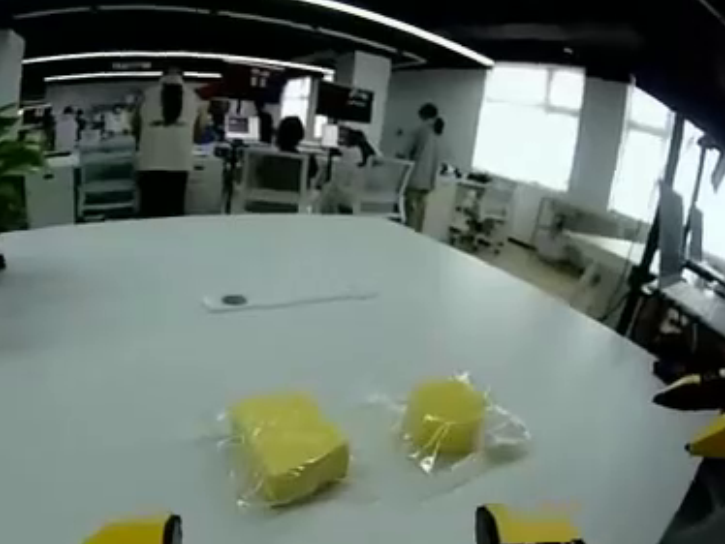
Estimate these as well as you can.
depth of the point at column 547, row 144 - 16.0 ft.
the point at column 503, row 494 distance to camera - 1.0 ft.
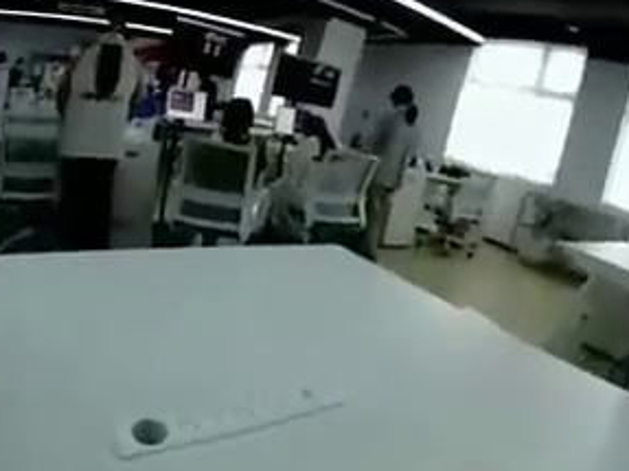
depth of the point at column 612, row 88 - 13.5 ft.
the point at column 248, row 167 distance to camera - 8.3 ft.
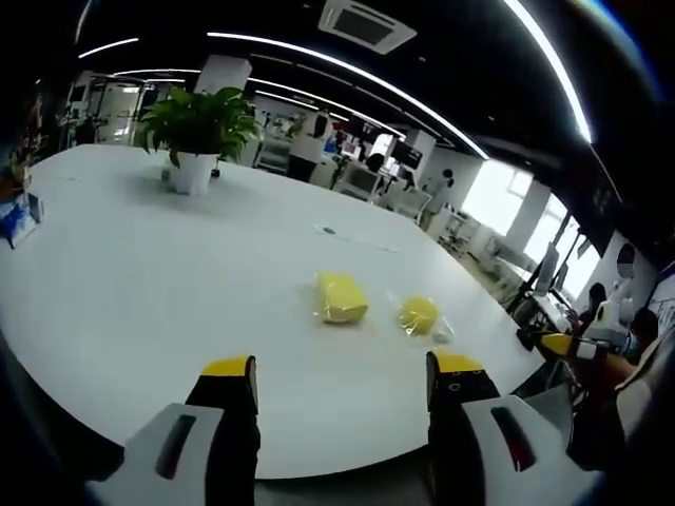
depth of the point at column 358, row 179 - 8.9 ft.
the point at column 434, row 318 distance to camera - 1.4 ft.
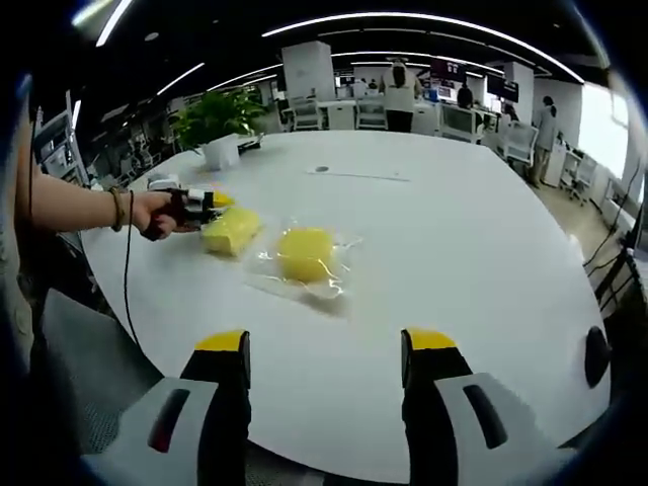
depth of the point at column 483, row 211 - 1.2 ft.
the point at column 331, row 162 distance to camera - 2.1 ft.
